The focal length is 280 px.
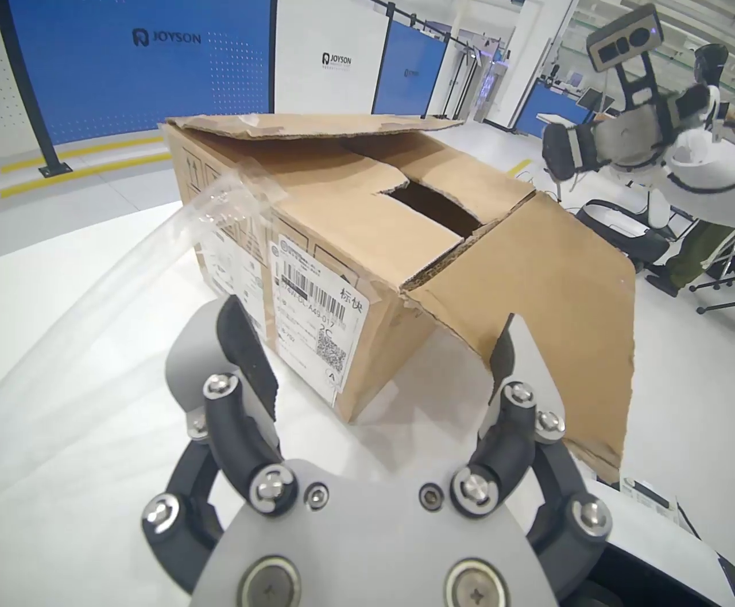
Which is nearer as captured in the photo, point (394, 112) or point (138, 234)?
point (138, 234)

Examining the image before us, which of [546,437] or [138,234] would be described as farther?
[138,234]

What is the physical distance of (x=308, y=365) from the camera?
229 mm

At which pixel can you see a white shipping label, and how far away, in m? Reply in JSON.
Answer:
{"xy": [313, 322], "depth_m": 0.190}

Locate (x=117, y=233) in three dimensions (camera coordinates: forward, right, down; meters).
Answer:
(0.328, -0.322, -0.089)

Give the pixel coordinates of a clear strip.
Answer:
[217,200]

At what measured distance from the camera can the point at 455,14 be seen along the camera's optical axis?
442.8 centimetres

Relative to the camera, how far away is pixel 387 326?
14.8 cm

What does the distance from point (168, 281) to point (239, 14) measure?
2.339m

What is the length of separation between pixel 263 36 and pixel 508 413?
2714 millimetres

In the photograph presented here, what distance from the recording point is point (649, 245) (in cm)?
201.7

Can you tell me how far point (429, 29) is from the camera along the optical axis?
3031mm

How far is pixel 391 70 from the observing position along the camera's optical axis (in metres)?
3.024

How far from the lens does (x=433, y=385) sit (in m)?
0.287

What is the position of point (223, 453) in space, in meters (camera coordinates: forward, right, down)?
(0.064, -0.036, 0.036)

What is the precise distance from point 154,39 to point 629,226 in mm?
3485

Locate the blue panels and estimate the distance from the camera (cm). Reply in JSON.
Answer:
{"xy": [144, 74], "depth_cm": 143.9}

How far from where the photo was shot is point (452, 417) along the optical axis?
26.8 centimetres

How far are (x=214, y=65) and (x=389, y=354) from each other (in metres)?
2.447

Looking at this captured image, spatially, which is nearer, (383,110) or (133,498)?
(133,498)
